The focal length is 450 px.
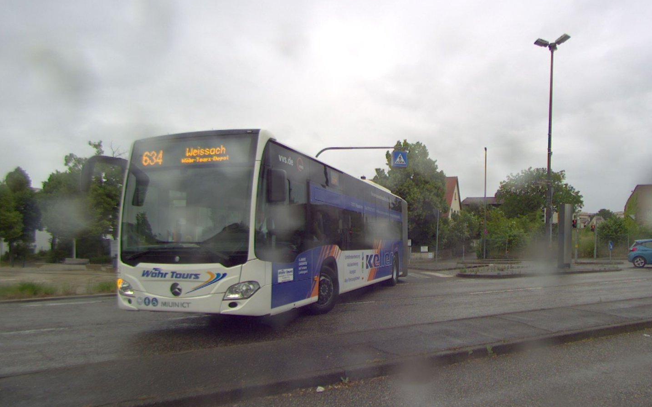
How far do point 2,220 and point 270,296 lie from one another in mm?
46680

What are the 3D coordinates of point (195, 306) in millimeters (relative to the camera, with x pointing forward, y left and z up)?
(6606, 1870, -1437)

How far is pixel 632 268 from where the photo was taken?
18830 mm

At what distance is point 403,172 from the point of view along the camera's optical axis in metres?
43.1

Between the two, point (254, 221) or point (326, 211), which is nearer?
point (254, 221)

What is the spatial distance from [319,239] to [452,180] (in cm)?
5877

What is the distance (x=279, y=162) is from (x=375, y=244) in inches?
228

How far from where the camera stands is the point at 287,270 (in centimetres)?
683

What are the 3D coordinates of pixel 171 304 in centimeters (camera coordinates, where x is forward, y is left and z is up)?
(678, 227, -145)

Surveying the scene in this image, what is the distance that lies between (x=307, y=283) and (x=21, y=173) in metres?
78.3

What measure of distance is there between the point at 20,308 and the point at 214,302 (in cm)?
520

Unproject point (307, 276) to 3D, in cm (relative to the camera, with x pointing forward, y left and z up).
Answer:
(751, 30, -117)

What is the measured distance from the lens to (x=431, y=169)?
45816 millimetres

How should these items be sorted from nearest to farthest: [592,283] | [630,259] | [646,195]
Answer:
[592,283]
[630,259]
[646,195]

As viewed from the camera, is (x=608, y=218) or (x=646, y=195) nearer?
(x=608, y=218)

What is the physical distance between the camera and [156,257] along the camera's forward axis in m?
6.76

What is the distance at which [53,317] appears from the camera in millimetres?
8177

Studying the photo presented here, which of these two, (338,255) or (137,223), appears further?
(338,255)

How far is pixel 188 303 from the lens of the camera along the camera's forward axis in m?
6.67

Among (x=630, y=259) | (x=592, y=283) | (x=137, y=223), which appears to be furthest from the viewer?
(x=630, y=259)

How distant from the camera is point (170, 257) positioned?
675 cm

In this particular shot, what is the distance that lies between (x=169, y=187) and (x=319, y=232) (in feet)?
8.50

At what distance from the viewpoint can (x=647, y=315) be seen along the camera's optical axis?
704 centimetres
